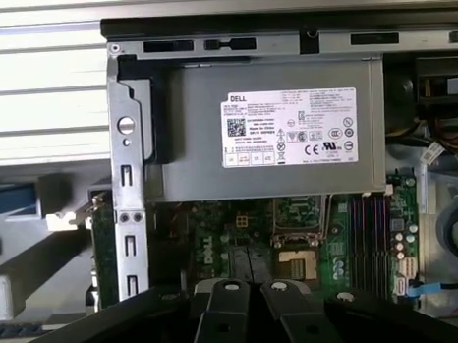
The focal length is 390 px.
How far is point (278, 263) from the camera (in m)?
0.371
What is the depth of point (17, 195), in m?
0.315
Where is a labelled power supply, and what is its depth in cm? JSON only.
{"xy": [278, 128], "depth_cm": 22.3}
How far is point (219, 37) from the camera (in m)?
0.210
